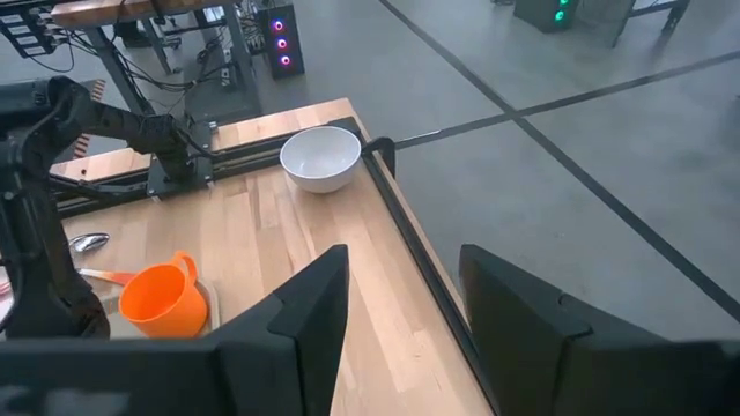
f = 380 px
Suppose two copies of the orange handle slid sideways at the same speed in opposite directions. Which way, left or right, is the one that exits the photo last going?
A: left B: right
B

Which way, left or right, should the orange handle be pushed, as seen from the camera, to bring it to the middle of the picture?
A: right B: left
A

